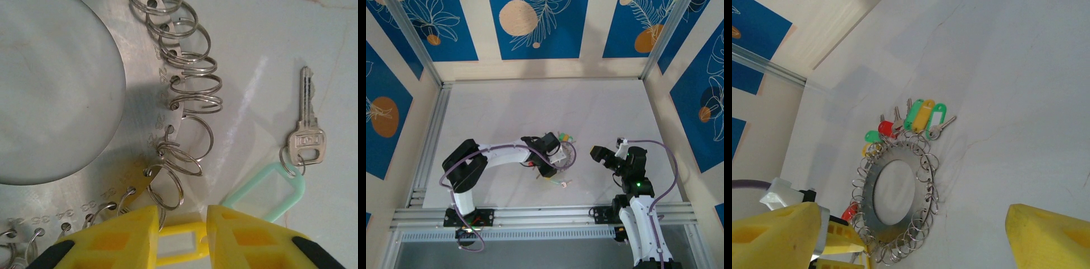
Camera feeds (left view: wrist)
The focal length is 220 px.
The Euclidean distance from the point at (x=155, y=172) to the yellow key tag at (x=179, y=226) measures 3.2 cm.
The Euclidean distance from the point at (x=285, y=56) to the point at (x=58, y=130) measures 11.6 cm.
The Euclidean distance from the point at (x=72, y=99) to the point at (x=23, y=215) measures 5.8 cm.
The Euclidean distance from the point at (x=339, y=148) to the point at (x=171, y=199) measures 10.1 cm.
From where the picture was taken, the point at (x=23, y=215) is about 10.0 cm away.
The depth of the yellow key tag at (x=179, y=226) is 11.3 cm.
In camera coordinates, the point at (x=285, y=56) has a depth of 11.2 cm.
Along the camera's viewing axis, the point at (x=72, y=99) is 9.7 cm out.
